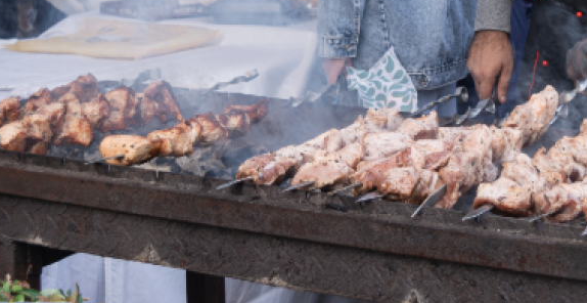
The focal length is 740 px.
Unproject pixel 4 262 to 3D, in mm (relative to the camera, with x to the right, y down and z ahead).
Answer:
(-908, 349, 2279)

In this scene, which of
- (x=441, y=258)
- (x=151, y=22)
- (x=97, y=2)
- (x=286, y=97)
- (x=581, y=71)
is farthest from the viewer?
(x=97, y=2)

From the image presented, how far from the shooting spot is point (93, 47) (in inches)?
183

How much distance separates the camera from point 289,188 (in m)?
1.94

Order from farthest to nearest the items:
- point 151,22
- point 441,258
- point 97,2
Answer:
1. point 97,2
2. point 151,22
3. point 441,258

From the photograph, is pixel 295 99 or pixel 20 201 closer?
pixel 20 201

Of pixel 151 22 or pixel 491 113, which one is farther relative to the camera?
pixel 151 22

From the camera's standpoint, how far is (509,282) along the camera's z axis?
1770 millimetres

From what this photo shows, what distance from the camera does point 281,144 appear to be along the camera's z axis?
2884 mm

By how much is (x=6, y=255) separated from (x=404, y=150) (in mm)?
1279

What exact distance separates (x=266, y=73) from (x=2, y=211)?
222cm

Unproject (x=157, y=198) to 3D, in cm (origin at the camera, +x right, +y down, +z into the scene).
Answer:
(-38, 13, 203)

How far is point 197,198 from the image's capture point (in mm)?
1989

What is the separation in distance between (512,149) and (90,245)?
1416mm

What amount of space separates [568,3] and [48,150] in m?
2.41

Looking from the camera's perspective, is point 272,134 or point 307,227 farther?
point 272,134

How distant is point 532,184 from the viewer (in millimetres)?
2101

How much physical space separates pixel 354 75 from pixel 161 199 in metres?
1.89

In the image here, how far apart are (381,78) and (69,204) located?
1944mm

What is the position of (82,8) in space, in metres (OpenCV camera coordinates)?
(-1.95, -1.32, 6.72)

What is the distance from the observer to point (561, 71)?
3.58 meters

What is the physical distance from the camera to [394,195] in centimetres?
206

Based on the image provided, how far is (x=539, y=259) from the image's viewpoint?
1711mm
